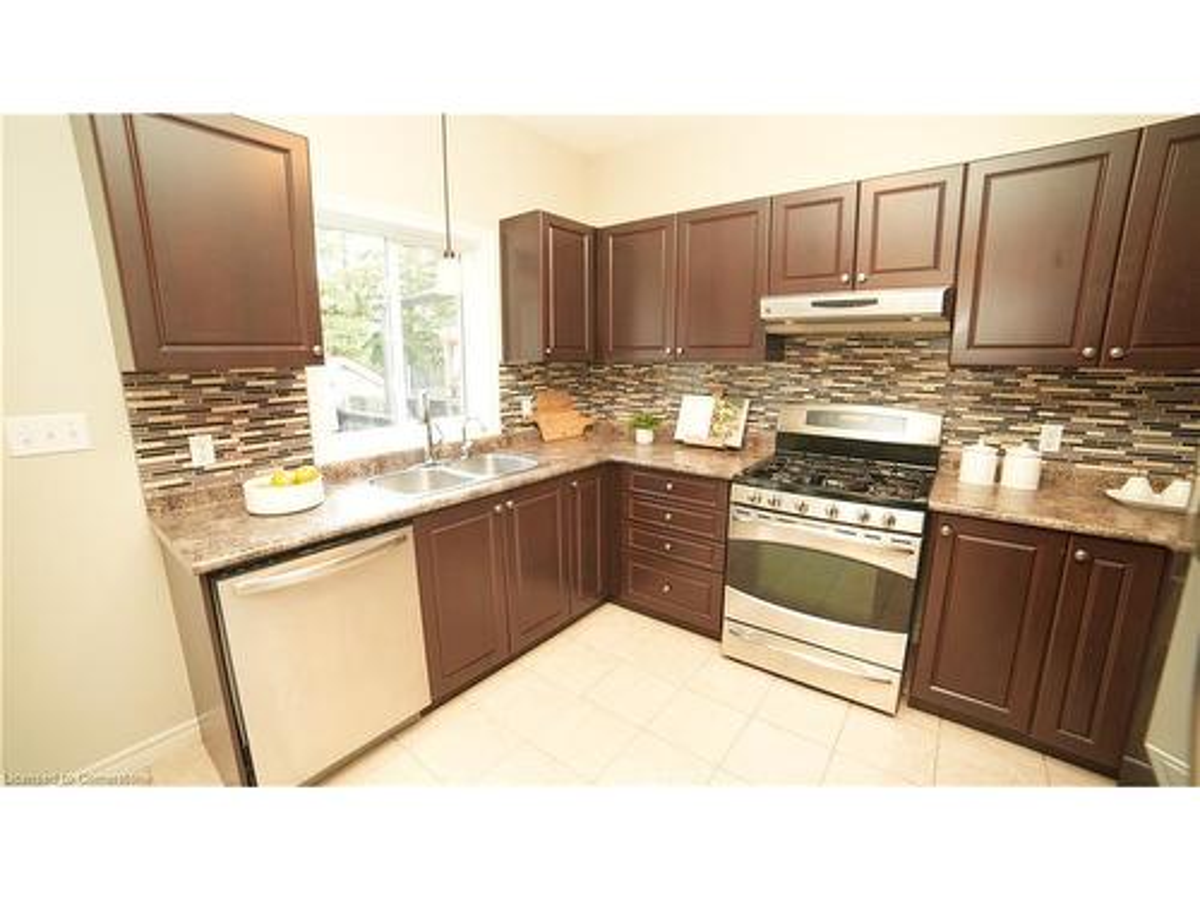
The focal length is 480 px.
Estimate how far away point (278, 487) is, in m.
1.587
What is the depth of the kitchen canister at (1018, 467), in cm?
183.9
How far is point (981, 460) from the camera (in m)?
1.918
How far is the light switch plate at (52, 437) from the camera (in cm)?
141.3
